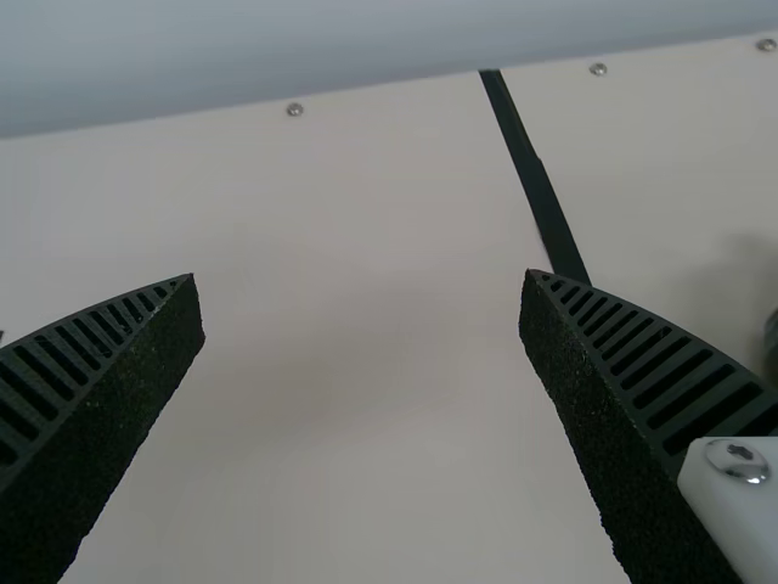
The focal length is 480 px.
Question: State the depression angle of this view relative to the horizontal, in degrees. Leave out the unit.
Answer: 58

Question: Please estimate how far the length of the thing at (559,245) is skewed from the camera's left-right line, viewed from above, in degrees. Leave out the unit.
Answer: 82

